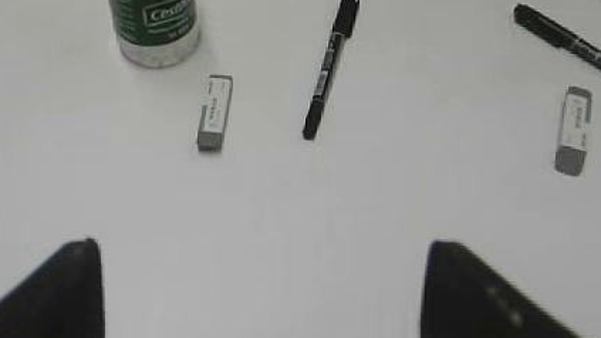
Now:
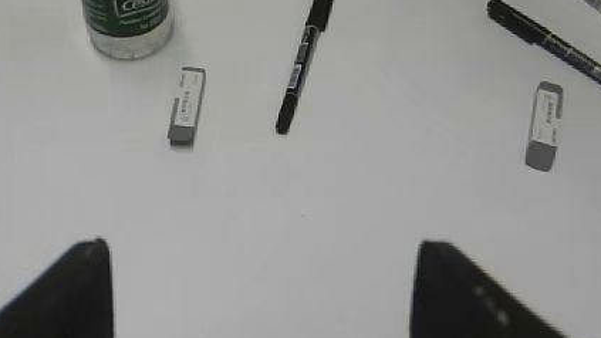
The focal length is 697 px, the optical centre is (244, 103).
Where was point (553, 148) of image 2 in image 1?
[582, 153]
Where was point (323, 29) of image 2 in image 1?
[348, 35]
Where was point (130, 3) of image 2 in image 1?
[158, 13]
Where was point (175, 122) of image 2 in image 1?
[203, 129]
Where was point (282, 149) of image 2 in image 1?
[308, 156]
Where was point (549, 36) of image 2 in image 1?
[576, 40]
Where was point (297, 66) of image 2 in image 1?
[324, 72]
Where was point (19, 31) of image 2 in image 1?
[51, 42]
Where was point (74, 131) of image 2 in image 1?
[105, 138]
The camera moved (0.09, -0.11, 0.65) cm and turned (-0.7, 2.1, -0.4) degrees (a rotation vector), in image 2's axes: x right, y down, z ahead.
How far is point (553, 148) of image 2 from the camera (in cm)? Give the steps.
Same point in image 1: (582, 153)
Lens distortion: small
Without the rotation = (582, 153) rotated by (0.7, -2.1, 0.4) degrees = (550, 146)
Disparity in x = 550 - 553 = -3 px, too small to triangulate
Estimated depth ~ 43.7 cm
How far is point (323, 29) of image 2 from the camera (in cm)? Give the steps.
Same point in image 1: (348, 35)
Lens distortion: small
Without the rotation = (348, 35) rotated by (0.7, -2.1, 0.4) degrees = (323, 27)
Disparity in y = 27 - 29 = -2 px, too small to triangulate
Estimated depth ~ 50.3 cm
